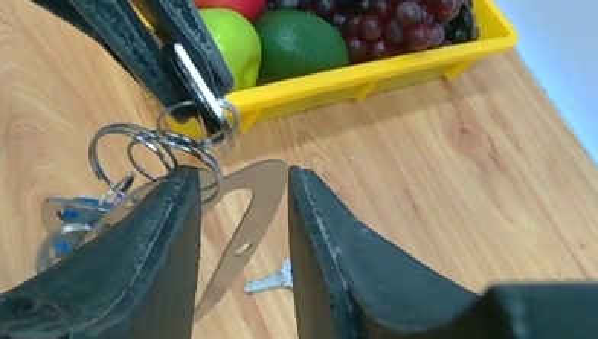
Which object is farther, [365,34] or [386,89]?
[386,89]

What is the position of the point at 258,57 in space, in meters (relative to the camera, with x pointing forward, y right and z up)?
(0.458, -0.029, 0.080)

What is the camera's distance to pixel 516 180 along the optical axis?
24.32 inches

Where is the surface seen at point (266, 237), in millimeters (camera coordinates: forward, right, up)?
(458, -24, -46)

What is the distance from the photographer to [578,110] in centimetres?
72.3

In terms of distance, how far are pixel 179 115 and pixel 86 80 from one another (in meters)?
0.34

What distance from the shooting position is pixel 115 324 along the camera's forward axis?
0.212ft

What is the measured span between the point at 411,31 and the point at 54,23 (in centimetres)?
27.5

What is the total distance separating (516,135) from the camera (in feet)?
2.15

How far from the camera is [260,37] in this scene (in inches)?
19.09

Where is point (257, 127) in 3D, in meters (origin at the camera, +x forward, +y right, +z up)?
(0.503, -0.033, 0.033)

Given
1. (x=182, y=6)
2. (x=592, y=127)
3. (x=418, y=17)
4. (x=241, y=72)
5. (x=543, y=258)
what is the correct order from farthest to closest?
(x=592, y=127)
(x=543, y=258)
(x=418, y=17)
(x=241, y=72)
(x=182, y=6)

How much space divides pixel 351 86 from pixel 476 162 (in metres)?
0.15

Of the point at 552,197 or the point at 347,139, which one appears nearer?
the point at 347,139

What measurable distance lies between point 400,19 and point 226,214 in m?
0.21

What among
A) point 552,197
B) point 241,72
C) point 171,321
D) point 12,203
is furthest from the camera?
point 552,197

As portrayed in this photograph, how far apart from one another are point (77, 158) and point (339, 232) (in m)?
0.35

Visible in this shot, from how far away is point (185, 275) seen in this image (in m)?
0.11

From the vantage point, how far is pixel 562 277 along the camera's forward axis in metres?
0.58

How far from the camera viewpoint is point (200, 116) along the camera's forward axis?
0.14 meters

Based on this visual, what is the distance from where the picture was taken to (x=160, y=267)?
9.0 centimetres

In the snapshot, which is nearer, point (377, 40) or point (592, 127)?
point (377, 40)
